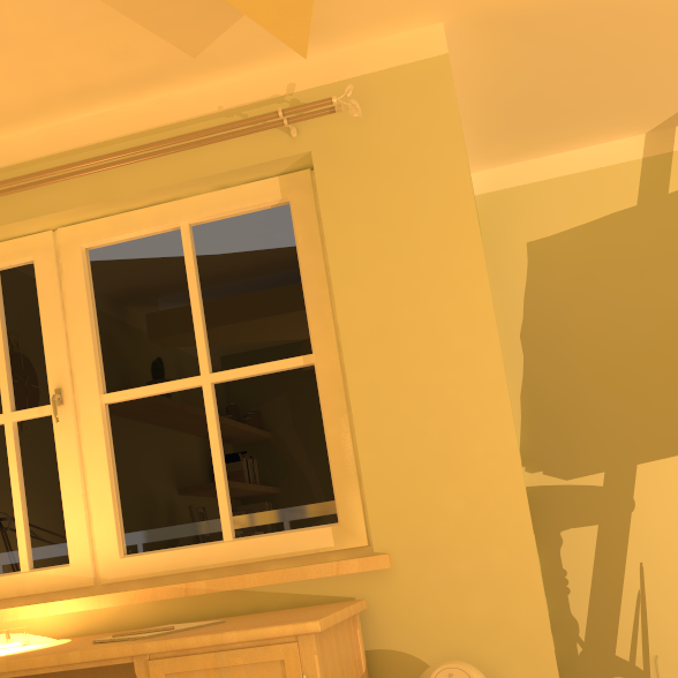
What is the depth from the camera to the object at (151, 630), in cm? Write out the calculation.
Edges: (92, 641), (224, 621)
Actual size across the line of sight ≈ 35.7 cm
Apparent size = √((224 − 92)² + (641 − 621)²) = 134 px
Focal length ≈ 1020 px
Depth = focal length × actual size ÷ apparent size = 1020 × 35.7 ÷ 134 = 271.7 cm
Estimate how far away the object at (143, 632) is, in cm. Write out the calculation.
Edges: (110, 639), (175, 628)
Actual size across the line of sight ≈ 17.4 cm
Apparent size = √((175 − 110)² + (639 − 628)²) = 66 px
Depth = focal length × actual size ÷ apparent size = 1020 × 17.4 ÷ 66 = 268.9 cm
